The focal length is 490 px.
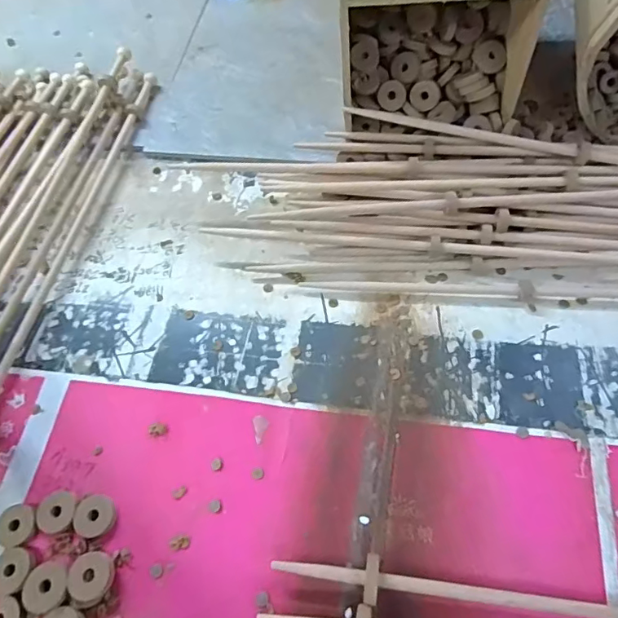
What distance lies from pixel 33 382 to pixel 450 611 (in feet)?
1.467

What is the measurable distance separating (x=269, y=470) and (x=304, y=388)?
3.33 inches

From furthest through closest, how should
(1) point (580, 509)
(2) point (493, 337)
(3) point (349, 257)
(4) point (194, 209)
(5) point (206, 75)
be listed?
(5) point (206, 75), (4) point (194, 209), (3) point (349, 257), (2) point (493, 337), (1) point (580, 509)

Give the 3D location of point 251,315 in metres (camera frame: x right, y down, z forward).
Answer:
(-0.062, 0.006, 0.547)

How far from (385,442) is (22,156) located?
1.921ft

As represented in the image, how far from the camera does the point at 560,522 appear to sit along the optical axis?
0.415 meters

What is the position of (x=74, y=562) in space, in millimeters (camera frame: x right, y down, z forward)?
(-196, 212, 434)

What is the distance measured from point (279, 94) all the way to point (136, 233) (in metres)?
0.278

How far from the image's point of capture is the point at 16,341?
55.1 centimetres

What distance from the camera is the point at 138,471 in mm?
474

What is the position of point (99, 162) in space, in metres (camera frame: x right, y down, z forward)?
(-0.277, -0.195, 0.663)

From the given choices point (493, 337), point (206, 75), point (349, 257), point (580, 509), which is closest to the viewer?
point (580, 509)

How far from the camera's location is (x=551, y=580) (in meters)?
0.397

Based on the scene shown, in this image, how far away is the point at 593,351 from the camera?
479 millimetres

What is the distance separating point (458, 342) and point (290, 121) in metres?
0.372

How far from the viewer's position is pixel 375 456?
1.507ft

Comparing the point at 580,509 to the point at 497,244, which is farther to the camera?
the point at 497,244

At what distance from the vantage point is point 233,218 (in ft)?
2.000

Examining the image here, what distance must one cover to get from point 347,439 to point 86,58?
0.692 meters

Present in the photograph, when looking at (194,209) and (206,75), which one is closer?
(194,209)

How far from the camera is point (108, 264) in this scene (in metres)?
0.596

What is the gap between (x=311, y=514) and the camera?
1.462 feet
